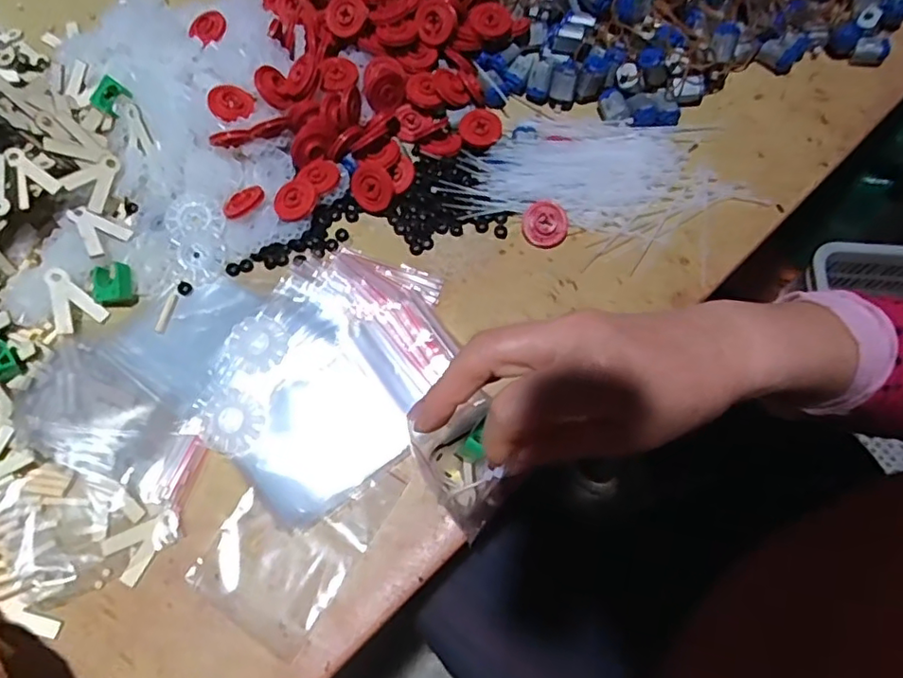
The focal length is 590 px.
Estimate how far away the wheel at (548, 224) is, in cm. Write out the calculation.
Endpoints: (545, 200), (545, 249)
Physical span ≈ 3.6 cm
Span in pixels = 249 - 200 = 49 px
Depth = focal length · physical span / span in pixels = 590 · 3.6 / 49 = 43.3 cm
